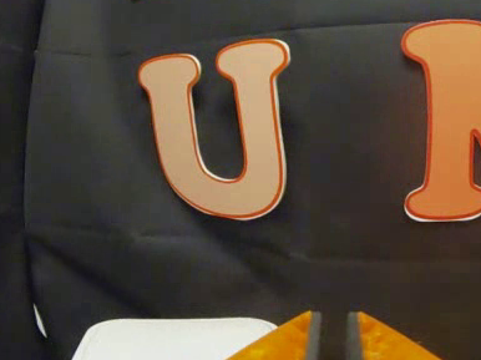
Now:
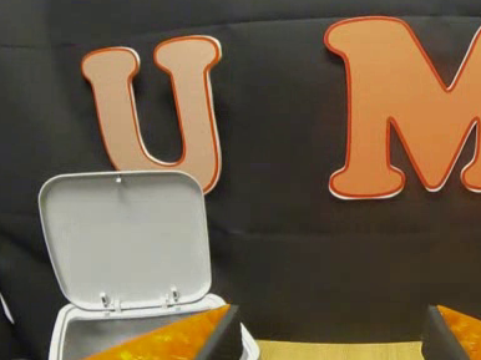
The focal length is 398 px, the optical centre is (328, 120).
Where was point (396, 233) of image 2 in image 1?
[477, 259]
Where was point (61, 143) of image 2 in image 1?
[113, 155]
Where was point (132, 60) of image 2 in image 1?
[193, 67]
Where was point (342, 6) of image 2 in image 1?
[415, 11]
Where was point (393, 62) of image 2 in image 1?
[476, 69]
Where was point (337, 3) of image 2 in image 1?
[410, 7]
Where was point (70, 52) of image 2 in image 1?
[127, 61]
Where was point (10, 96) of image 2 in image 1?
[61, 104]
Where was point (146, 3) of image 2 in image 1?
[207, 8]
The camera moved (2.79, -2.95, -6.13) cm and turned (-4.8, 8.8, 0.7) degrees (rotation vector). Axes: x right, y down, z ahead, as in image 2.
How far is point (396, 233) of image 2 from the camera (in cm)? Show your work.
In image 1: (477, 259)
Lens distortion: too large to triangulate
Depth by eye ~ 69.9 cm
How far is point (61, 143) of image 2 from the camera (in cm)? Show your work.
In image 1: (113, 155)
Lens distortion: too large to triangulate
Depth by eye ~ 76.2 cm
